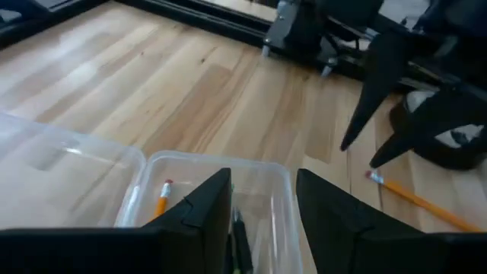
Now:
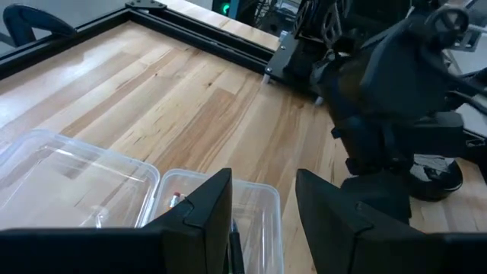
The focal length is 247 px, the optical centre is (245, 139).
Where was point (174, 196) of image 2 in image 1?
[166, 184]
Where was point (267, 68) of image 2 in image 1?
[265, 39]
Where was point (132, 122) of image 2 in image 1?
[116, 105]
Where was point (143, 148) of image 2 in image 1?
[129, 131]
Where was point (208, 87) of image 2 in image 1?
[201, 64]
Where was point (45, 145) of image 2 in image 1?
[16, 135]
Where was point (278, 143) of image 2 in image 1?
[284, 118]
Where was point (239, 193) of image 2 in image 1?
[242, 175]
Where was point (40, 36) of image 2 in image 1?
[9, 18]
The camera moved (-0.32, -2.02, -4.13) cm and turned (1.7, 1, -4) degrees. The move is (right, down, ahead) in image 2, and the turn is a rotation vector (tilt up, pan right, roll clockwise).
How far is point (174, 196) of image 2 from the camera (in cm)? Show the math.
In image 1: (166, 184)
Lens distortion: small
Corrected for the turn = (166, 184) rotated by (-1.7, -1, 4) degrees = (158, 186)
Shift in x = 158 - 174 = -16 px
Pixels from centre = 158 - 245 = -87 px
Depth = (focal length * move right - pixels from centre * move ahead) / shift = (247 * (-0.32) - (-87) * (-4.13)) / (-16) = (-79.04 - 359.31) / (-16) = -438.35 / (-16) = 27.4 cm
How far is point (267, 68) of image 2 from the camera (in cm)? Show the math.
In image 1: (265, 39)
Lens distortion: small
Corrected for the turn = (265, 39) rotated by (-1.7, -1, 4) degrees = (267, 49)
Shift in y = 49 - 68 = -19 px
Pixels from centre = 49 - 139 = -90 px
Depth = (focal length * move down - pixels from centre * move ahead) / shift = (247 * (-2.02) - (-90) * (-4.13)) / (-19) = (-498.94 - 371.7) / (-19) = -870.64 / (-19) = 45.8 cm
